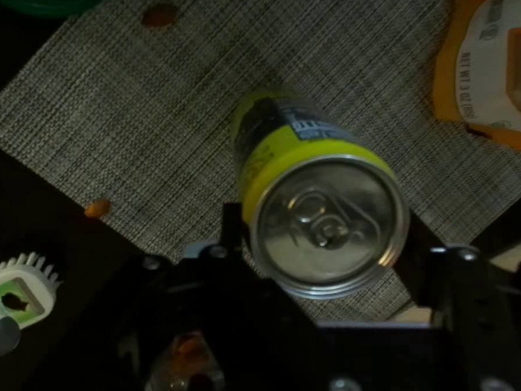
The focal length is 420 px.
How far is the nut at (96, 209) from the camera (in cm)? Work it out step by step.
Actual span ~ 1.9 cm
Endpoints: (86, 217), (110, 201)
Span in pixels = sqrt((110 - 86)**2 + (217 - 201)**2) = 29 px
Distance from the camera = focal length * actual span / span in pixels = 420 * 1.9 / 29 = 27.5 cm
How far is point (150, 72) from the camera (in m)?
0.25
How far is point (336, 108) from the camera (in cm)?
28.9
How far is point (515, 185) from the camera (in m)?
0.35
